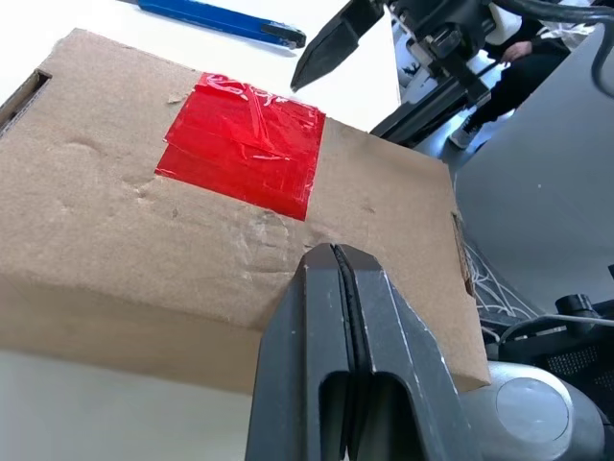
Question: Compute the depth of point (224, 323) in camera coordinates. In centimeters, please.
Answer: 9.0 cm.

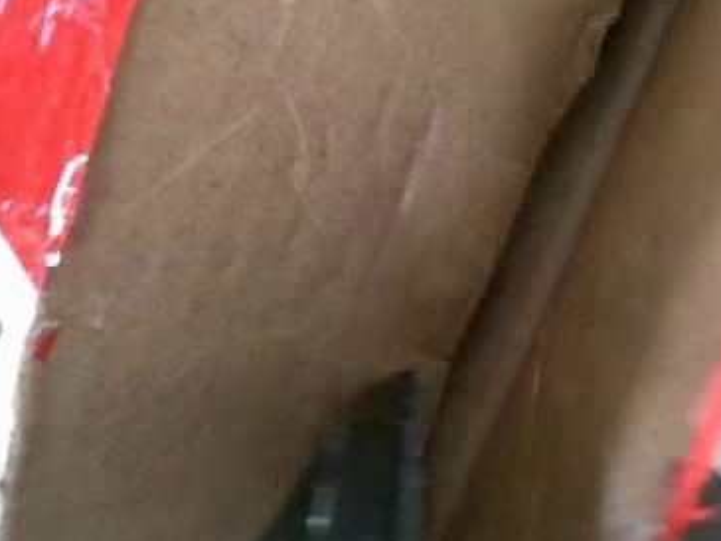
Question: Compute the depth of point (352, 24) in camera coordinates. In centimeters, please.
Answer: 7.3 cm.

